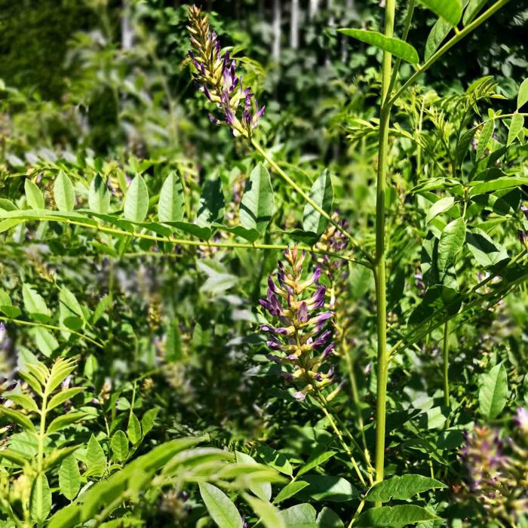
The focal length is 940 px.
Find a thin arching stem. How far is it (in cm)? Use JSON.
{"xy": [308, 199], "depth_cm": 44.2}
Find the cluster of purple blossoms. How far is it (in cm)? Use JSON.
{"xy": [300, 325], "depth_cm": 42.8}
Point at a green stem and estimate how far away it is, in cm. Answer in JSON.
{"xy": [201, 244], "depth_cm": 45.4}
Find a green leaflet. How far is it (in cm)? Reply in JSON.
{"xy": [394, 516], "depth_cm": 39.7}
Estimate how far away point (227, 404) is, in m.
0.514
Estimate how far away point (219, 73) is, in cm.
46.8
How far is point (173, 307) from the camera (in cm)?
62.1
